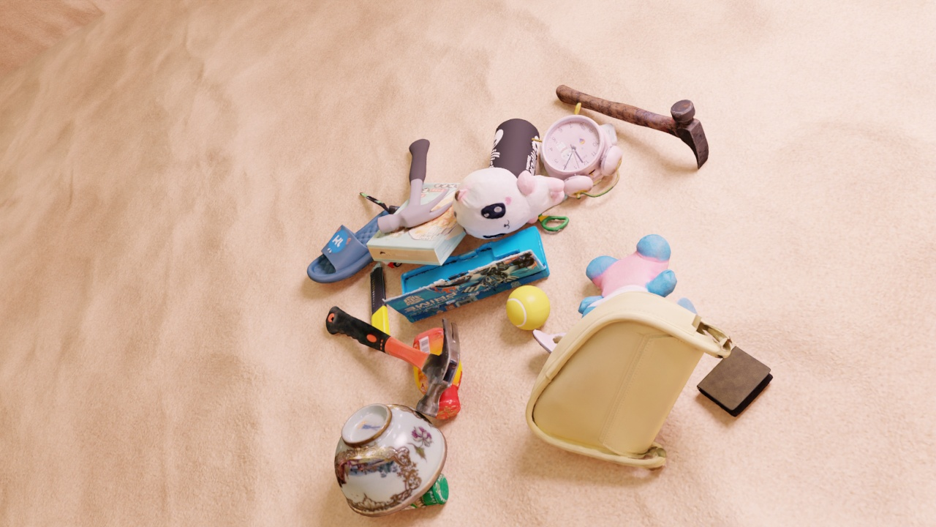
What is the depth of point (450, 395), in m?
0.974
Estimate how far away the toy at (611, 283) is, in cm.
91.9
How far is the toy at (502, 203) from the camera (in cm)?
106.1
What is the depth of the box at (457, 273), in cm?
104.9
